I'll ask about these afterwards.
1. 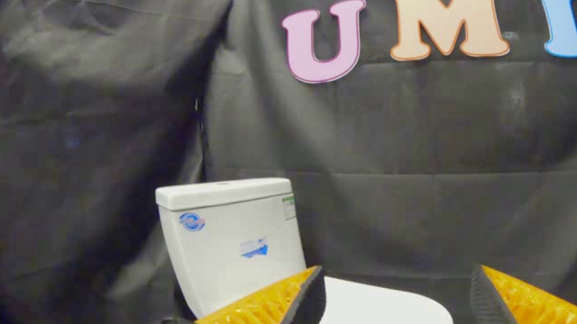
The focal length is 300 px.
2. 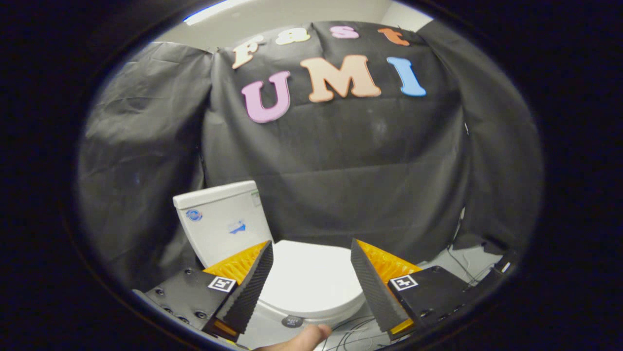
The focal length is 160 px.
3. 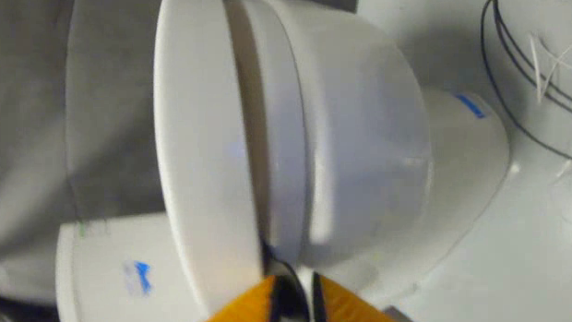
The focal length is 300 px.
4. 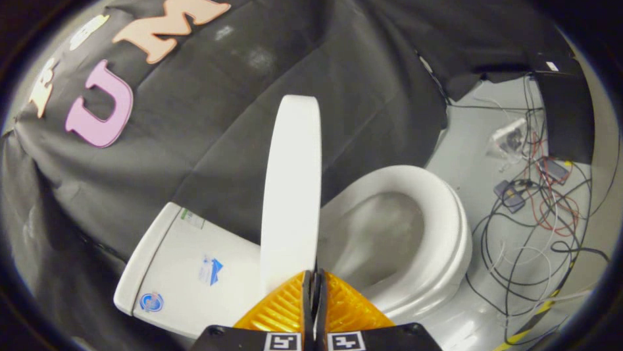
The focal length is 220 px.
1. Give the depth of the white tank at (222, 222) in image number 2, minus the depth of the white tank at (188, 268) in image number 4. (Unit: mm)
116 millimeters
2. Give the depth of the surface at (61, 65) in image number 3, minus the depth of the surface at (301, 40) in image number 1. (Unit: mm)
-399 millimeters
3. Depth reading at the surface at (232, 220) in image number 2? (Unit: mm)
about 488 millimeters
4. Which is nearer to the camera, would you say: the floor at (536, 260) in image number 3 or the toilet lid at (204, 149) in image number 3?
the toilet lid
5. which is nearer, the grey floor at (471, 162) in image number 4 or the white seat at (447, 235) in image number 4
the white seat
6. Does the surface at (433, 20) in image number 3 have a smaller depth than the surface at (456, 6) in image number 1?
yes
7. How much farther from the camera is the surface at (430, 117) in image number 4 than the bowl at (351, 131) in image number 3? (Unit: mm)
661 millimeters
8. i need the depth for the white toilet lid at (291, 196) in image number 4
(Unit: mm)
about 136 millimeters
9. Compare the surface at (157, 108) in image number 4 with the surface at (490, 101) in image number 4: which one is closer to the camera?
the surface at (157, 108) in image number 4
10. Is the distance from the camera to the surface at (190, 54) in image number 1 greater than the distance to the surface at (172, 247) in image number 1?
yes
